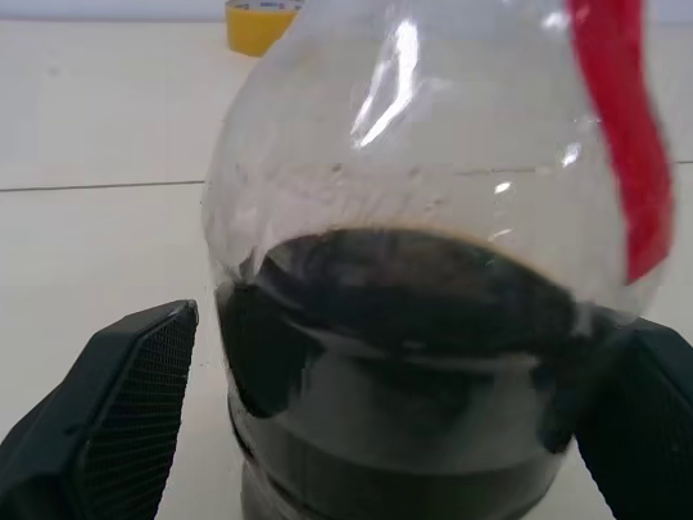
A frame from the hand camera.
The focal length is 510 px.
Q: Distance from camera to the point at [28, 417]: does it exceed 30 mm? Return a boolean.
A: True
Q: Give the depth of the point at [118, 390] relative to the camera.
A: 66 mm
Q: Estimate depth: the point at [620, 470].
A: 75 mm
